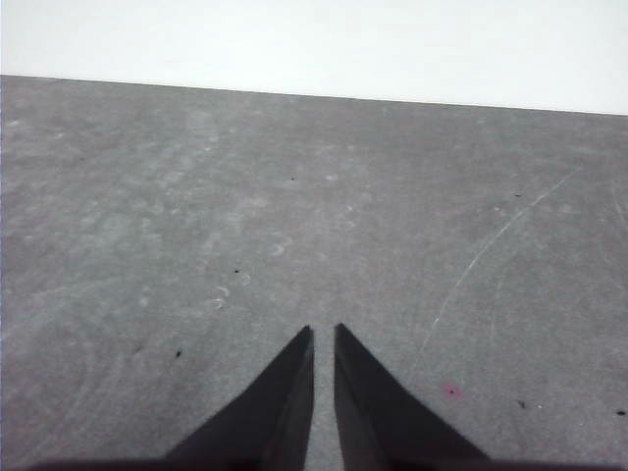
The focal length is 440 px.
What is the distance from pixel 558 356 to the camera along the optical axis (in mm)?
274

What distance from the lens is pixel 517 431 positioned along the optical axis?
231 mm

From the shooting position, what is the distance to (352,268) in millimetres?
339

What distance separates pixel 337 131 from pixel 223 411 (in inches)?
20.85

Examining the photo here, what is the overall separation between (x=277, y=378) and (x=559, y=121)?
2.261ft

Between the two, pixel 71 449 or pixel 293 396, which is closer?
pixel 293 396

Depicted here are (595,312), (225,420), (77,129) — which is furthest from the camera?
(77,129)

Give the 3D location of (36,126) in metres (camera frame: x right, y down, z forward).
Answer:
(-0.357, -0.136, 0.556)

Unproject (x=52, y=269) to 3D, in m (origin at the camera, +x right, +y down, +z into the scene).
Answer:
(-0.197, 0.026, 0.325)

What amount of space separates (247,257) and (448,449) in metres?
0.289

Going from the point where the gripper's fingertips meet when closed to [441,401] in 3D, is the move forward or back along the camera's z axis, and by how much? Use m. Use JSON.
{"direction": "forward", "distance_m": 0.121}

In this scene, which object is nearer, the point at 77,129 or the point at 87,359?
the point at 87,359

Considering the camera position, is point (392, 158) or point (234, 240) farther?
point (392, 158)

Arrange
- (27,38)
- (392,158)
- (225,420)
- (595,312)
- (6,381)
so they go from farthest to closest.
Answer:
(27,38)
(392,158)
(595,312)
(6,381)
(225,420)

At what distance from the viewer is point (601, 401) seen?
24.7 cm

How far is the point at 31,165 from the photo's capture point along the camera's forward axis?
46.3cm

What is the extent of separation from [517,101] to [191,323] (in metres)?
0.610

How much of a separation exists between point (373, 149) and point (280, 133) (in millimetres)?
123

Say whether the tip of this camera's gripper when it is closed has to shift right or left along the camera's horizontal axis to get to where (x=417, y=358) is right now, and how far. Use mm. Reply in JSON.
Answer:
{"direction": "right", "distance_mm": 57}

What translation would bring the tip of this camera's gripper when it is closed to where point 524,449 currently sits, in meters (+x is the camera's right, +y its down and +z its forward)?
(0.100, 0.079, 0.099)

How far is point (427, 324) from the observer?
0.962ft

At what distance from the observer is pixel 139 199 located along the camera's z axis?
0.415m

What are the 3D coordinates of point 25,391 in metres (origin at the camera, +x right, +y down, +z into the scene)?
(-0.160, 0.085, 0.238)

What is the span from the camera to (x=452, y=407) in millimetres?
241

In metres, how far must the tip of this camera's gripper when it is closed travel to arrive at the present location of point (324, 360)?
0.149

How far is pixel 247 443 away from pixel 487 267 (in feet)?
1.017

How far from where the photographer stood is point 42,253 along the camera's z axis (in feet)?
1.113
